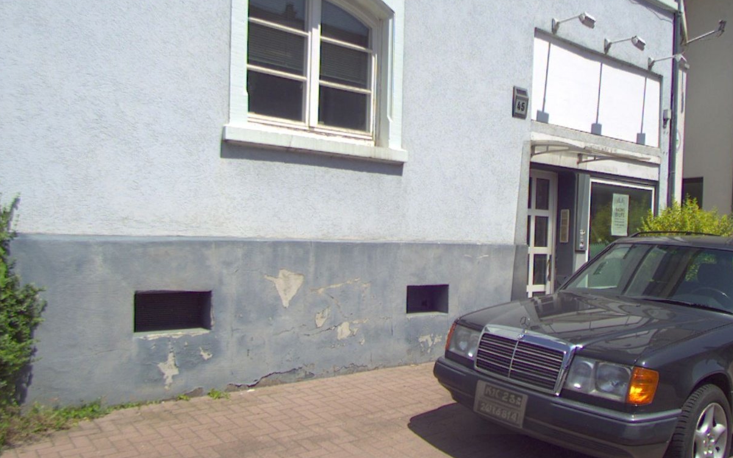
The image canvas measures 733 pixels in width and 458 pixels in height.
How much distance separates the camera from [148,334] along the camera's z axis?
15.4 feet

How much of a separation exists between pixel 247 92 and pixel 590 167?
5032 mm

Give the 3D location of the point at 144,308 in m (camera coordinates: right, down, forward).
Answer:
(-1.78, 0.62, 4.96)

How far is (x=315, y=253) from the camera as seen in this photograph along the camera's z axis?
5526mm

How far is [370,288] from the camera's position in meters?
5.91

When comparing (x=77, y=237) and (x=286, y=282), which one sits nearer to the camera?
(x=77, y=237)

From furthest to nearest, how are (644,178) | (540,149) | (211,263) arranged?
1. (644,178)
2. (540,149)
3. (211,263)

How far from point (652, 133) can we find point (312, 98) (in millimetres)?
5889

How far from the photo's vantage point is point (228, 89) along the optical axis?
202 inches

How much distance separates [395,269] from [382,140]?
4.12 ft

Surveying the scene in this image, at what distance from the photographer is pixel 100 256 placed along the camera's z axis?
4.46 metres

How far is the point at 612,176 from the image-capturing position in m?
8.53

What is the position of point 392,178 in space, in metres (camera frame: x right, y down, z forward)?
(0.28, -0.49, 6.14)

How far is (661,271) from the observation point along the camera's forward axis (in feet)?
17.6

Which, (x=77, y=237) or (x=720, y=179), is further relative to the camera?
(x=720, y=179)

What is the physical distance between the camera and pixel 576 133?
792cm

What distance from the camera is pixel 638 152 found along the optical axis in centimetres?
879

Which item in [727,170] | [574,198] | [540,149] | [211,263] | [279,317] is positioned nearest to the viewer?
[211,263]

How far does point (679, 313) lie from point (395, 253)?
2.91m

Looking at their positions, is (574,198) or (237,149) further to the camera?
(574,198)

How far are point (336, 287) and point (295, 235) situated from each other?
63 centimetres

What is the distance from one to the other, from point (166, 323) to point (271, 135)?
1745 mm

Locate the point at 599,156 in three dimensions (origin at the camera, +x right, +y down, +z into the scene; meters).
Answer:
(3.06, -0.91, 7.81)
